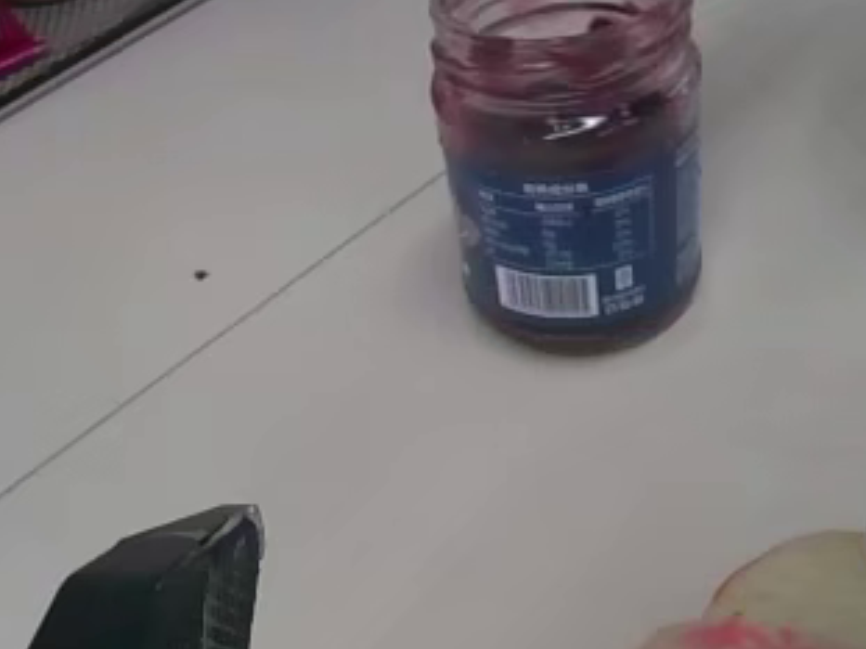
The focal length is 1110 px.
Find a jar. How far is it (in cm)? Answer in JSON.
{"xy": [569, 62], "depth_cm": 21.1}
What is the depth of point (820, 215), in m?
0.286
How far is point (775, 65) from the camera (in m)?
0.337
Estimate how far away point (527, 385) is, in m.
0.260
